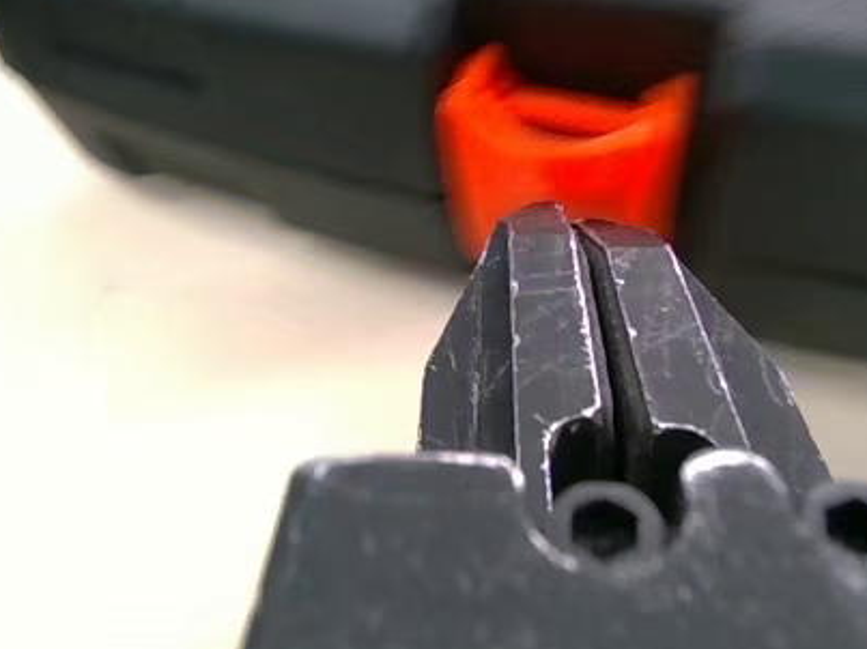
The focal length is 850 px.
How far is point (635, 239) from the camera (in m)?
0.09
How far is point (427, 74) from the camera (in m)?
0.11
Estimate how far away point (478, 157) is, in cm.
10.9
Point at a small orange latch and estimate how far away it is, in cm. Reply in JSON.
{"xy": [517, 142], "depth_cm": 10.0}
